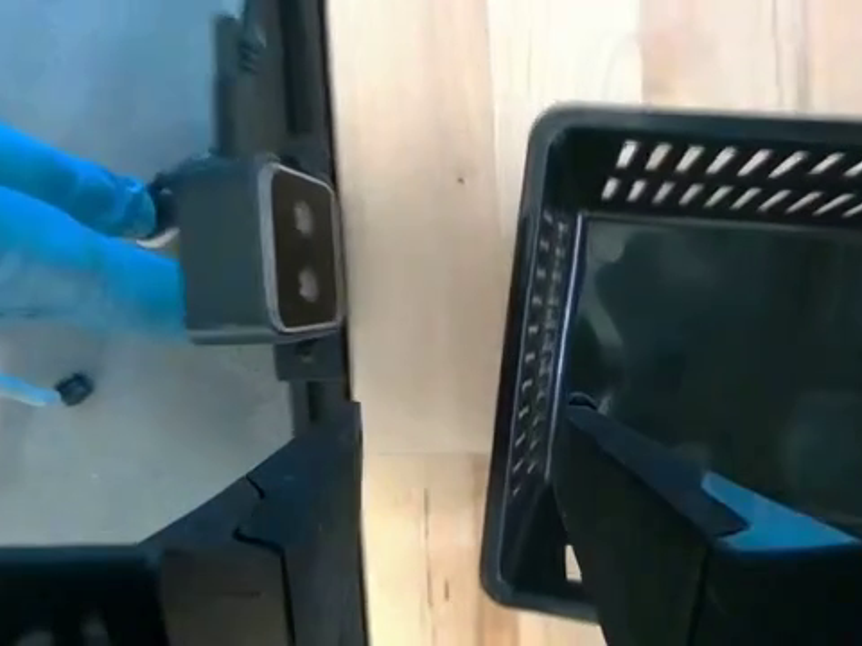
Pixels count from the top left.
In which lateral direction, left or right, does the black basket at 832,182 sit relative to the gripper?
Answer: right
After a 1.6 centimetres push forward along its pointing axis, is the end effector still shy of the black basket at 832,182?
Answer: yes
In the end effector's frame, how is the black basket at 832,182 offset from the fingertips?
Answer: 8.5 centimetres to the right, 4.0 centimetres up, 3.7 centimetres forward
